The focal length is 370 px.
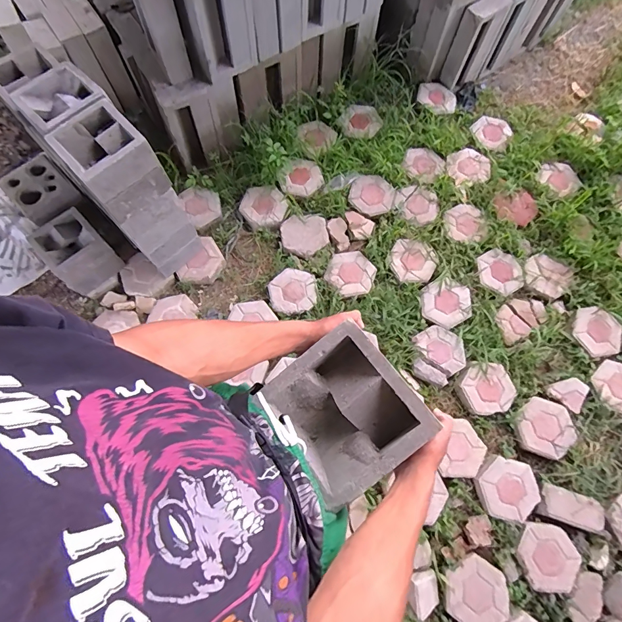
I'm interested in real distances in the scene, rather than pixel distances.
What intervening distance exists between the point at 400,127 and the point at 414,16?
44.6cm

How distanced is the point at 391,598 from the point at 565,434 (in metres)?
1.285

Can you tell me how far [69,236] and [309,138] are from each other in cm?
106.8

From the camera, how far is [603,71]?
183.6 centimetres

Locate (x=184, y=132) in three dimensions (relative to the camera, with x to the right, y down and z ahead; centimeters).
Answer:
(-48.5, -68.4, 143.7)

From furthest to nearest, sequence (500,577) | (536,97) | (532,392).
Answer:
(536,97), (532,392), (500,577)

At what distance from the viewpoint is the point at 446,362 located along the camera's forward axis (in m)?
1.411

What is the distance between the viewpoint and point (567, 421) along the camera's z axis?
1341 millimetres

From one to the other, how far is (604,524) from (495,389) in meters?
0.526

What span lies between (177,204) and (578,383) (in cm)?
155.2

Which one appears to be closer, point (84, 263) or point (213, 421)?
point (213, 421)

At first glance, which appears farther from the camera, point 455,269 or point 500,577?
point 455,269

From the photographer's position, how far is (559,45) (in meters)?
1.910

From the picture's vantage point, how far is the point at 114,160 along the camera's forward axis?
964mm

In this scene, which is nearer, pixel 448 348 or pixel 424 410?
pixel 424 410

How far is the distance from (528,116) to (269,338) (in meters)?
1.896

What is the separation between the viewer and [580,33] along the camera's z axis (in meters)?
1.922

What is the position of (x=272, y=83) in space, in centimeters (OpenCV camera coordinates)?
(-15.1, -89.6, 147.4)

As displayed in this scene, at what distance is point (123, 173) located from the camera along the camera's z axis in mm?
997

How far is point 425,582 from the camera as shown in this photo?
119.4 cm

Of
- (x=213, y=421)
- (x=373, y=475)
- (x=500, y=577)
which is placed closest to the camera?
(x=213, y=421)

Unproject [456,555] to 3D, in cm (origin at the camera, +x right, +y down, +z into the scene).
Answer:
(48.1, 80.6, 123.7)

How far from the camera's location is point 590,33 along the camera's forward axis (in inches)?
75.50
